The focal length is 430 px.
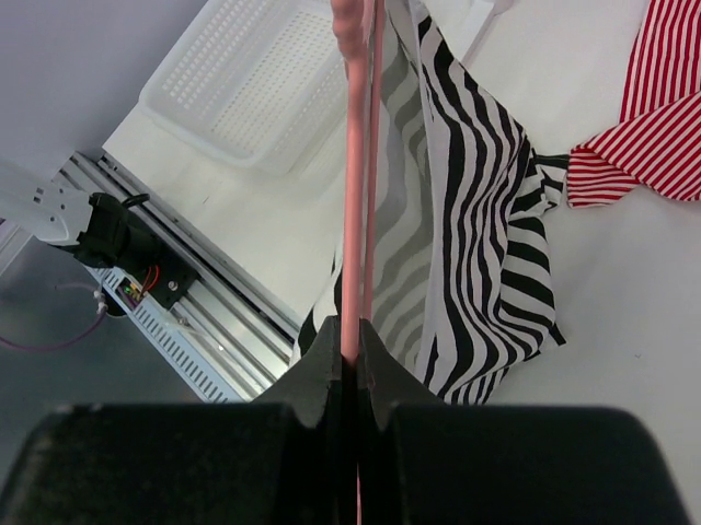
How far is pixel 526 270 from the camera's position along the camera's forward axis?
46.0 cm

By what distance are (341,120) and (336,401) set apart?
1.948 ft

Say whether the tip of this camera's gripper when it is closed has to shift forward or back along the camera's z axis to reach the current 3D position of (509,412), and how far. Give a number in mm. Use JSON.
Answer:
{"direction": "back", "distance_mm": 116}

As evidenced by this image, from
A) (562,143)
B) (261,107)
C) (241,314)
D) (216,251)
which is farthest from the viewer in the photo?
(261,107)

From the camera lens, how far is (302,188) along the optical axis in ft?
1.996

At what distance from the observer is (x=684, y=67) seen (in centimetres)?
49.2

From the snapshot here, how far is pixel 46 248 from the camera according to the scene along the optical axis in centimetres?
73.6

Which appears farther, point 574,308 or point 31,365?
point 31,365

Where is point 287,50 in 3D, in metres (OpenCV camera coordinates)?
(-0.110, -0.353, 0.694)

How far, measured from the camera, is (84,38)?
707 mm

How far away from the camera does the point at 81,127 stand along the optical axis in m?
0.781

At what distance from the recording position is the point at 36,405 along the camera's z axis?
640mm

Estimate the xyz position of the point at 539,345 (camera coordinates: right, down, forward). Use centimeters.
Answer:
(18.8, 8.0, 43.6)

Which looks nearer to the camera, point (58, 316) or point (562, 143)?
point (562, 143)

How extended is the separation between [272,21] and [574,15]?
457 mm

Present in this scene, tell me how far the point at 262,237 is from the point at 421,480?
593 mm

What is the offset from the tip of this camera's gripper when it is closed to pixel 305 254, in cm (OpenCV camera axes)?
(-6.5, -3.7, 42.7)

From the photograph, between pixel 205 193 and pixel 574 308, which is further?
pixel 205 193

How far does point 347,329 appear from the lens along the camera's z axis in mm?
118

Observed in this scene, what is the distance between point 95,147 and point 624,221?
0.883 m

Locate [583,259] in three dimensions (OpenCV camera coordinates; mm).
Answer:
(250, -8, 467)

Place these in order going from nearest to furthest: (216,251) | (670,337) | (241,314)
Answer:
1. (670,337)
2. (241,314)
3. (216,251)

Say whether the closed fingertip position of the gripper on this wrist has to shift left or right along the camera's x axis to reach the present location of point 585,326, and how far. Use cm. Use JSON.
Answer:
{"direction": "right", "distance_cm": 24.4}

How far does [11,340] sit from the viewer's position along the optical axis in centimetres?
69.7

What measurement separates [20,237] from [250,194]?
467mm

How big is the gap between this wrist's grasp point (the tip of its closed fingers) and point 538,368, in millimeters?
369

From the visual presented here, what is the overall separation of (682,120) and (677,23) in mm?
143
